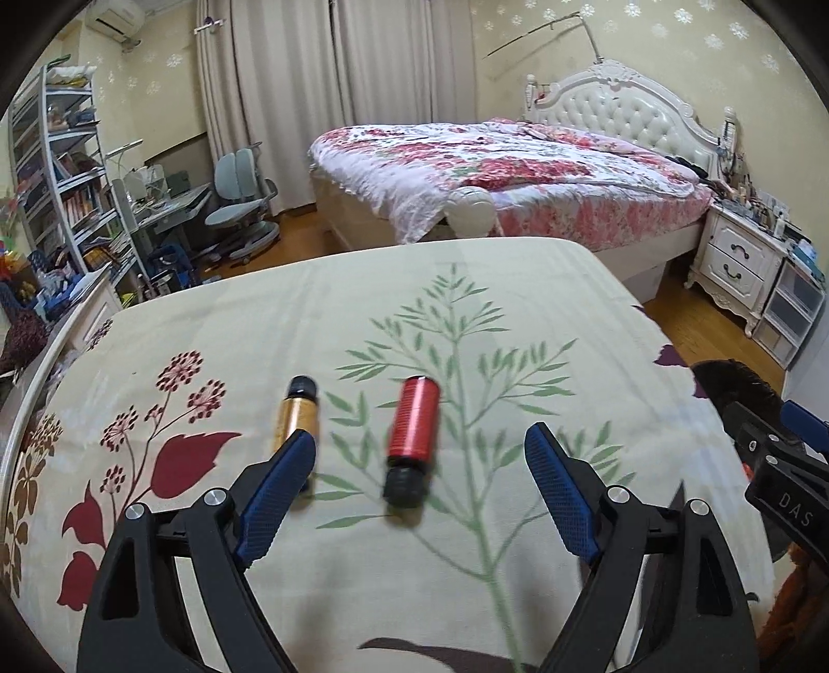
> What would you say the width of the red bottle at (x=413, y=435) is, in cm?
2.2 cm
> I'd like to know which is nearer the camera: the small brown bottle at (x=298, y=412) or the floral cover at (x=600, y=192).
the small brown bottle
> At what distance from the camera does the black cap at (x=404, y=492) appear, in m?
0.138 m
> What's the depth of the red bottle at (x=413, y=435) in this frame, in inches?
6.0 in
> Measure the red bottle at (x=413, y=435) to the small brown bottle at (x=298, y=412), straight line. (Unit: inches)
2.6 in
